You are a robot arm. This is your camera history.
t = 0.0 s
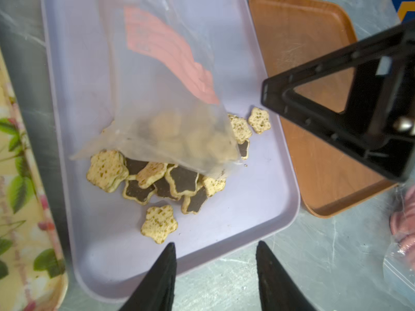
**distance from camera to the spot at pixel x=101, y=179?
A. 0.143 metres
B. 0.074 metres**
A.

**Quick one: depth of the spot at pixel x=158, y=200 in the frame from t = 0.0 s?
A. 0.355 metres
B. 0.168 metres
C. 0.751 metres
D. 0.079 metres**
B.

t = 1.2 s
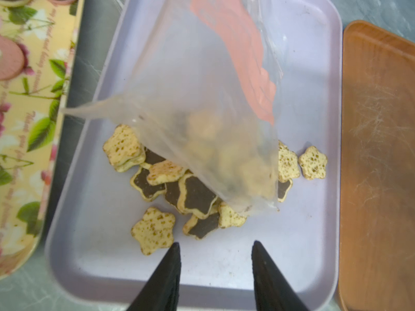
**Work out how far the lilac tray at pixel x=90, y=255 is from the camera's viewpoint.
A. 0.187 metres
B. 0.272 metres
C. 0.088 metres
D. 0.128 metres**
D.

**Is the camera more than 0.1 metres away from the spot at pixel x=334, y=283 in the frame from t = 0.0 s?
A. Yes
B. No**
A.

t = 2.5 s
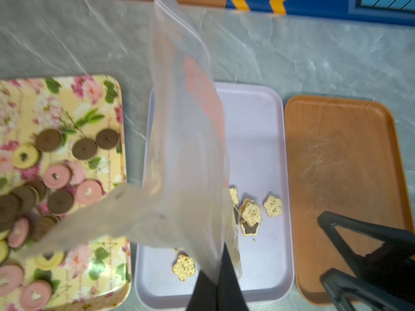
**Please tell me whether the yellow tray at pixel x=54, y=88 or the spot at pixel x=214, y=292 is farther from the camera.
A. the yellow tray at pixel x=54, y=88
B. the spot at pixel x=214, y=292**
A.

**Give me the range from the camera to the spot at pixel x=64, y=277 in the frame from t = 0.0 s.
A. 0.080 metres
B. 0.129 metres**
B.

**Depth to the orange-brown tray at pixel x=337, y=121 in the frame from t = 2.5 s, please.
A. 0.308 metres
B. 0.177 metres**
A.

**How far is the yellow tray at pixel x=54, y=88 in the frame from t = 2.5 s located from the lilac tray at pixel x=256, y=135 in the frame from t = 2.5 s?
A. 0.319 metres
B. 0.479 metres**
A.

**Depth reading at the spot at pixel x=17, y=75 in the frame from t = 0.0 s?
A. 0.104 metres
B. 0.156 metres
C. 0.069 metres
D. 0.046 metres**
B.

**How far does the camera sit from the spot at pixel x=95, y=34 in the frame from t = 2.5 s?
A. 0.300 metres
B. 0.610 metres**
A.

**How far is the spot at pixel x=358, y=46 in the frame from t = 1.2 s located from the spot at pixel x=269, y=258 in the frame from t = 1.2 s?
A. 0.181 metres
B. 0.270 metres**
B.

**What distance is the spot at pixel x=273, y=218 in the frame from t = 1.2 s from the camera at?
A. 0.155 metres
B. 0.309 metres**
A.

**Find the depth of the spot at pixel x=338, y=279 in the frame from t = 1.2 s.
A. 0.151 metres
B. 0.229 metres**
A.

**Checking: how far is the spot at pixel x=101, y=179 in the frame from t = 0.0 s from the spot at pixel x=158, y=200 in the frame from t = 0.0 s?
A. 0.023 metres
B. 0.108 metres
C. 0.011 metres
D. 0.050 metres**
D.

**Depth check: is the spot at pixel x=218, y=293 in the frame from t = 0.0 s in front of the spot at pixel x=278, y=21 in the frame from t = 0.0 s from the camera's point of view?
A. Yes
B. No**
A.

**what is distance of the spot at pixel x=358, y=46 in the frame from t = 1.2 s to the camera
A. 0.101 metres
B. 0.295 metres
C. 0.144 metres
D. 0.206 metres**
D.

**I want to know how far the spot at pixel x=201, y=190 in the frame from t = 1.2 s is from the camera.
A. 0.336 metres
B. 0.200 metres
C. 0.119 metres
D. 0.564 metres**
C.

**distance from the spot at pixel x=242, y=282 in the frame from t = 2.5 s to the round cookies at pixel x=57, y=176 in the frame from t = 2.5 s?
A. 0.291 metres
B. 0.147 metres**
A.

